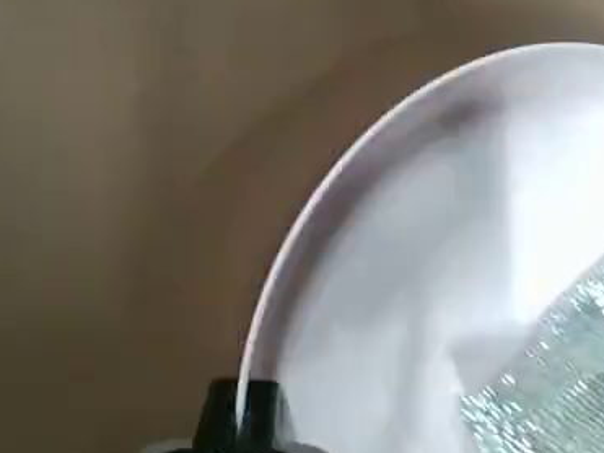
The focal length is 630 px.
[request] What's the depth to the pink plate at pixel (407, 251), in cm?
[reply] The depth is 17.5 centimetres.
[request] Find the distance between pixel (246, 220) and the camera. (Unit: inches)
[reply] The camera is 6.3 inches from pixel (246, 220).
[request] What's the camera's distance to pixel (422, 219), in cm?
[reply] The depth is 17.4 centimetres.
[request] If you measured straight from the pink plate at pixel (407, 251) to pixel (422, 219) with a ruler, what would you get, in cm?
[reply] The distance is about 1.0 centimetres.
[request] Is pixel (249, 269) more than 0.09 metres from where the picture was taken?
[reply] yes
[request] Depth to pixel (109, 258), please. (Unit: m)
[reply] The camera is 0.149 metres from pixel (109, 258).
